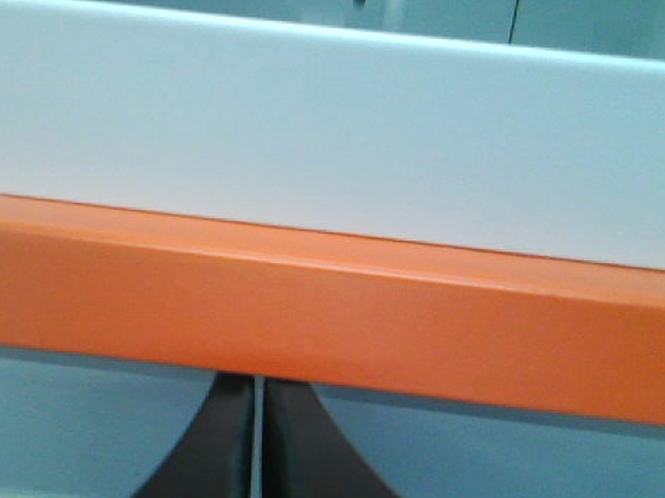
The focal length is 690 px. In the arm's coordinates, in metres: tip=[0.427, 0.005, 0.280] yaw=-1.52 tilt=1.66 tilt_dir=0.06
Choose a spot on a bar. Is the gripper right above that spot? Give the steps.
Bar: at (259, 300)
Going straight down, the gripper lands at: (261, 415)
Error right in the image ≈ -0.003 m
Error up in the image ≈ -0.004 m
Image right, in the arm's axes = (cos(yaw), sin(yaw)) = (cos(-1.52), sin(-1.52)) = (0.051, -0.999)
Image up, in the arm's axes = (-sin(yaw), cos(yaw)) = (0.999, 0.051)
Move = error right × image right + error up × image up = -0.003 × (0.051, -0.999) + (-0.004) × (0.999, 0.051) = (-0.004, 0.003) m
Target = tip + move = (0.427, 0.005) + (-0.004, 0.003) = (0.423, 0.008) m
Length of the move = √((-0.004)² + 0.003²) = 0.005 m
Lined up (within 0.02 m)? 0.005 < 0.02, so yes
